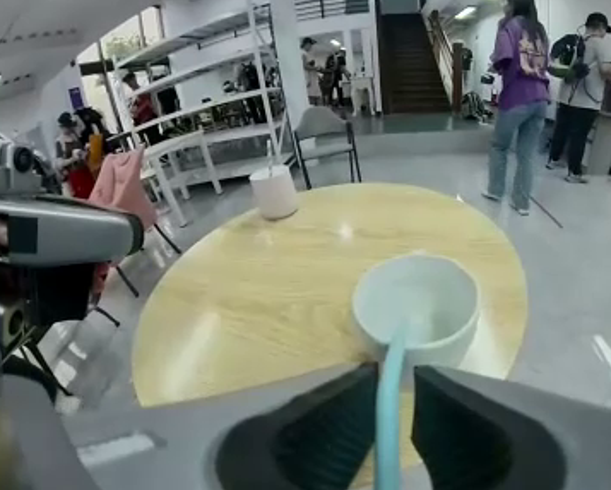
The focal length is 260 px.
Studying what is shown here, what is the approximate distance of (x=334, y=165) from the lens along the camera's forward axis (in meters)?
3.302

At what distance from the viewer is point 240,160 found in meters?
3.745

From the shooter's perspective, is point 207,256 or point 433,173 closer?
point 207,256

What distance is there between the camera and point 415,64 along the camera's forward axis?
4317 millimetres

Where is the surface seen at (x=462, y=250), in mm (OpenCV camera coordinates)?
(226, 10, 329)

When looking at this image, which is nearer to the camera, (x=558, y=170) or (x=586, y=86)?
(x=586, y=86)

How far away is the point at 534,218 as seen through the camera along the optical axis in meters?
1.413

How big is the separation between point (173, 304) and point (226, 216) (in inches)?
92.60

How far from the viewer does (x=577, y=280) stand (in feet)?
2.942

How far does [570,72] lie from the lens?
1195 mm

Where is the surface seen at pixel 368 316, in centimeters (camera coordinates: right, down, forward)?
(5.0, 5.9, 20.4)

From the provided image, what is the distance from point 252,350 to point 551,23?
5.154m

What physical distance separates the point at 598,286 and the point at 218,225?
2976 millimetres

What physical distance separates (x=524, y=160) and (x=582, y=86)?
1.178 metres

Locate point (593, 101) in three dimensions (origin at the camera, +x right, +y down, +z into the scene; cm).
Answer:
(244.5, -134.3, 118.6)

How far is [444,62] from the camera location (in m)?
4.079

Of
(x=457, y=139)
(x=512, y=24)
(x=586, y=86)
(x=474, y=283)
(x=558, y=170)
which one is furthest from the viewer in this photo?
(x=457, y=139)

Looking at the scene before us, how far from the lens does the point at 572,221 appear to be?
1238mm

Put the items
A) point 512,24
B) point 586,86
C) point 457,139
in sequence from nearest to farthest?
1. point 512,24
2. point 586,86
3. point 457,139

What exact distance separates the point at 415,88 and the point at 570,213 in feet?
13.927

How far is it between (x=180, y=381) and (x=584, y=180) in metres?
3.212

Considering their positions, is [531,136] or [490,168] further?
[490,168]

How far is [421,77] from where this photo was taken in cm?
432.0
